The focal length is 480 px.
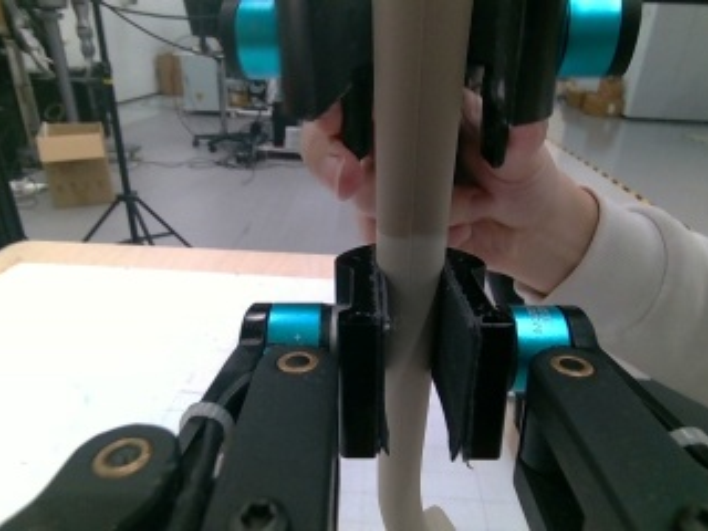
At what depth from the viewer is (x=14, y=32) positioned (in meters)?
2.868

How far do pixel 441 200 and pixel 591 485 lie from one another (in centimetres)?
4.8

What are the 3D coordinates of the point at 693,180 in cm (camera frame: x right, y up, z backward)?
(241.9, 60.7, -336.8)

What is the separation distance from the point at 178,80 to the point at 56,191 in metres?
3.075

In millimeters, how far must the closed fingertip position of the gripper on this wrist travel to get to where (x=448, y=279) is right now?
23

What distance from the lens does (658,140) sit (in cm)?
455.6

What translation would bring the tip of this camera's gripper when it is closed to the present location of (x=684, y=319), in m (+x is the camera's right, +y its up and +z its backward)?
(0.175, -0.023, -0.153)

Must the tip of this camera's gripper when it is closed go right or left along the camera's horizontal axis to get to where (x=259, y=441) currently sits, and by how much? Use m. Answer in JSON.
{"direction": "left", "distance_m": 0.022}

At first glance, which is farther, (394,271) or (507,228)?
(507,228)

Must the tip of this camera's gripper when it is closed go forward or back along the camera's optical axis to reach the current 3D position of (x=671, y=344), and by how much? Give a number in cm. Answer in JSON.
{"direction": "forward", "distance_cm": 15.9}

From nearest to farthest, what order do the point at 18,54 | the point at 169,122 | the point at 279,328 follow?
the point at 279,328 < the point at 18,54 < the point at 169,122

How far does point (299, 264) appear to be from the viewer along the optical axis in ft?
1.913

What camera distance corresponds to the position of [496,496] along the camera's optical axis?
29.3 cm

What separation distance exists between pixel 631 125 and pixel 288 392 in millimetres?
6165

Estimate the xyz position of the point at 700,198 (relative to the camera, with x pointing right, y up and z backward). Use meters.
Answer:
(2.186, 0.426, -2.984)

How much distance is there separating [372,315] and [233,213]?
8.220 ft

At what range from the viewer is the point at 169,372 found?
15.23 inches

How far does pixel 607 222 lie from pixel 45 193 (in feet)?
10.125

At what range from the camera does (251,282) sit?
0.530 meters

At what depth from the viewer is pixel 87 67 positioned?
325.8cm

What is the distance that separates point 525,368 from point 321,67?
6.4cm

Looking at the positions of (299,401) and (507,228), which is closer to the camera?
(299,401)

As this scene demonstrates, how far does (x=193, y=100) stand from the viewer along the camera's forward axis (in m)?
4.823

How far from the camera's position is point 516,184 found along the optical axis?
20.8 cm

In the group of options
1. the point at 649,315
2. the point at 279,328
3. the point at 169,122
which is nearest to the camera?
the point at 279,328

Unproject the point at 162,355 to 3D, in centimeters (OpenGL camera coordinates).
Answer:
(-16.1, -7.6, -40.6)

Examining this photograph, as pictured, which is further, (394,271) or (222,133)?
(222,133)
